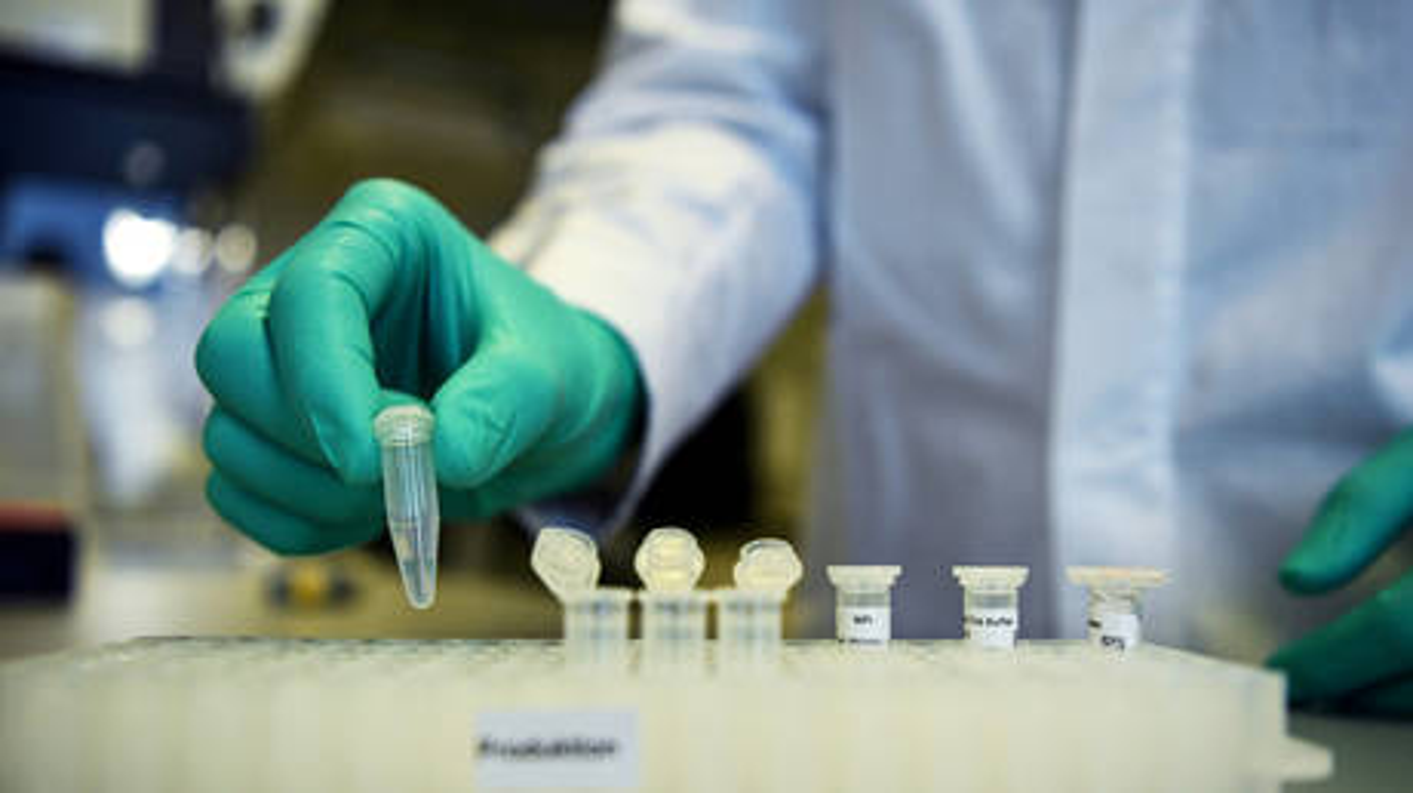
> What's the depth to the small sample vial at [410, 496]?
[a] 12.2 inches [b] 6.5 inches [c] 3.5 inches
a
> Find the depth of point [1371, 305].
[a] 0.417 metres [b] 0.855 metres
a
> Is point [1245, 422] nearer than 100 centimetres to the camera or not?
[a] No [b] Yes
b
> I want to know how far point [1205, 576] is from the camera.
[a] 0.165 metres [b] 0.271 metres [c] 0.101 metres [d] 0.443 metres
d
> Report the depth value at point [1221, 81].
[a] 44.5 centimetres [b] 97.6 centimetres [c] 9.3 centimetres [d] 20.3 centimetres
a
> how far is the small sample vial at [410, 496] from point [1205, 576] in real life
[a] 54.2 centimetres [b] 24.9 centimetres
b
